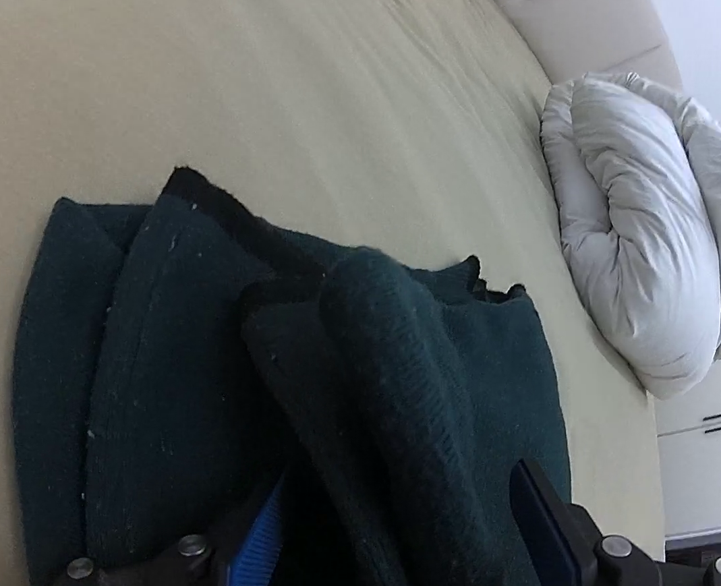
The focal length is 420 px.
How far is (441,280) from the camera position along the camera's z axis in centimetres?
25.2

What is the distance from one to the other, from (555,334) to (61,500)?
0.467 meters

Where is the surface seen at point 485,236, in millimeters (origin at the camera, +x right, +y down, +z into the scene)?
(109, -52, 355)

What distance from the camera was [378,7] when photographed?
366 mm

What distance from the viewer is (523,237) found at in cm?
44.7

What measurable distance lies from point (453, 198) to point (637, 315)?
0.385 metres

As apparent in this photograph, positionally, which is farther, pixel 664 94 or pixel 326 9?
pixel 664 94

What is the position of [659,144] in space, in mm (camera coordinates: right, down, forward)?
(488, -275, 534)

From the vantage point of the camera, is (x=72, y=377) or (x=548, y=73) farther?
(x=548, y=73)

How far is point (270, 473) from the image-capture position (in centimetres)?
9.4

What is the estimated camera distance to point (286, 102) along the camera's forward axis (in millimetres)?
211

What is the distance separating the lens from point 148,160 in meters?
0.139

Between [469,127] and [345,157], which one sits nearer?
[345,157]

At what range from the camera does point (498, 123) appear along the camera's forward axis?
0.549m

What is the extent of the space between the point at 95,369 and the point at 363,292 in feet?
0.245

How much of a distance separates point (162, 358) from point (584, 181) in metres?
0.762

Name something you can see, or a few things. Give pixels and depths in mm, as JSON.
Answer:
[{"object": "dark green knit garment", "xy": [187, 360], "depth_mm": 111}, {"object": "beige bed", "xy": [132, 90], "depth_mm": 140}, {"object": "rolled white duvet", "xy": [659, 239], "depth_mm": 482}]

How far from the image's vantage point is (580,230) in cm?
61.6
